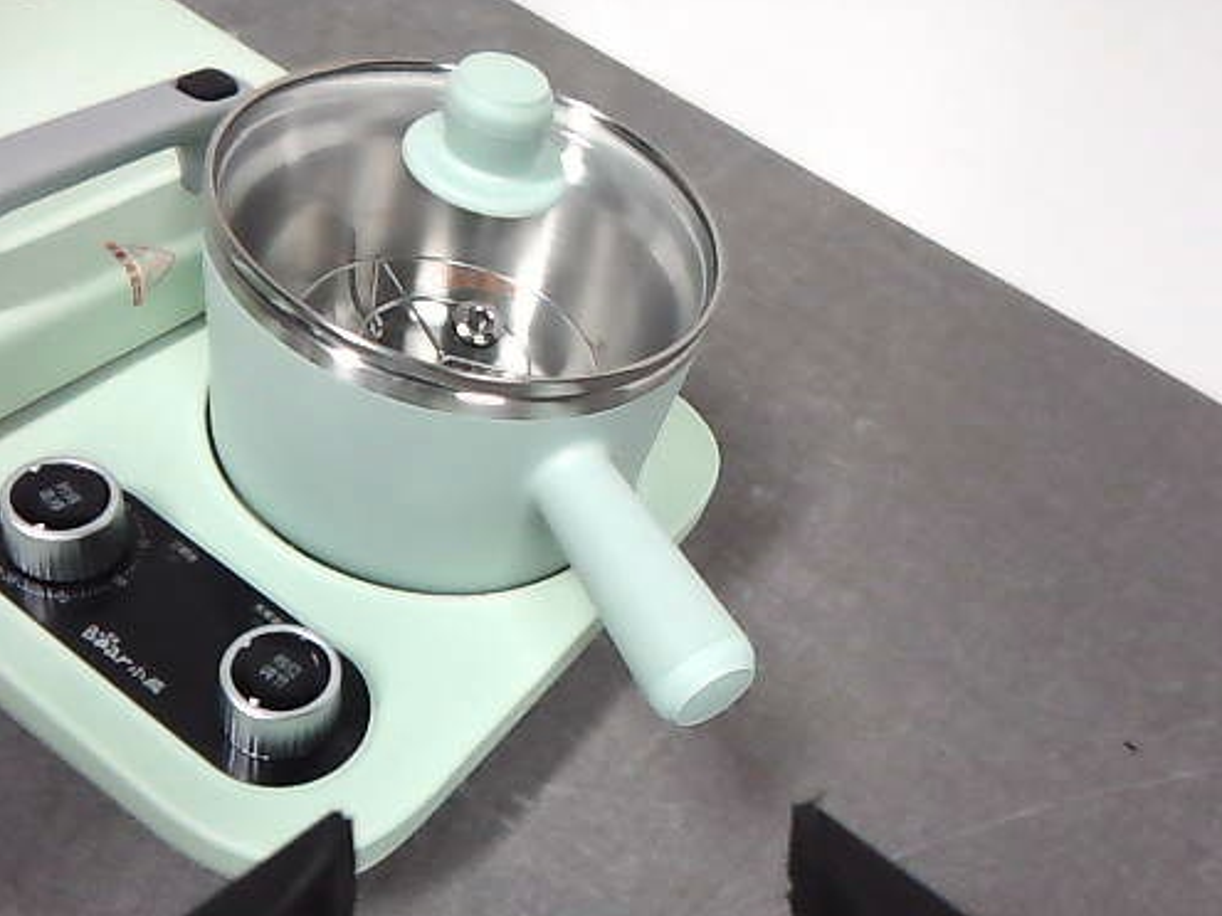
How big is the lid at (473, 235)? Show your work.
Real size ≈ 15.8 cm
Edges: (208, 235), (714, 235)
Size in the image = 714 - 208 = 506 px
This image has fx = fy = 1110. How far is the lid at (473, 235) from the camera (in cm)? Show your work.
Depth = focal length × real size / size in the image = 1110 × 15.8 / 506 = 34.7 cm
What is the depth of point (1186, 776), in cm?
46.7
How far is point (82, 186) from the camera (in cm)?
37.5
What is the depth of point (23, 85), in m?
0.421
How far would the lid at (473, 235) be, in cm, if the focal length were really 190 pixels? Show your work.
Depth = focal length × real size / size in the image = 190 × 15.8 / 506 = 5.9 cm
